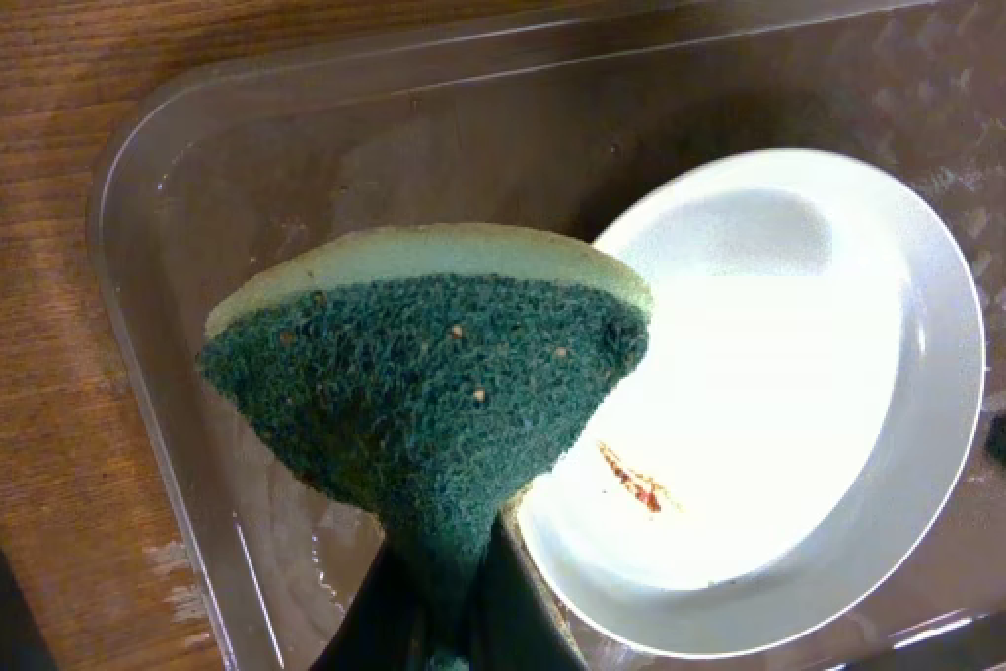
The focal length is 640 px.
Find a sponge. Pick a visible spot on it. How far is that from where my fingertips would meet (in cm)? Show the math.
Where the fingertips would meet: at (450, 543), depth ~ 9.5 cm
Sponge: at (417, 356), depth ~ 7.6 cm
Forward = object depth - fingertip depth = 7.6 - 9.5 = -1.9 cm
Right of the fingertips ~ -0.4 cm
Down from the fingertips ~ -2.9 cm
Straight-line distance = sqrt(forward**2 + right**2 + down**2) = sqrt((-1.9)**2 + (-0.4)**2 + (-2.9)**2) = 3.5 cm
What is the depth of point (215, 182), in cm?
19.5
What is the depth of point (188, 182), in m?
0.19
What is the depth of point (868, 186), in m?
0.23
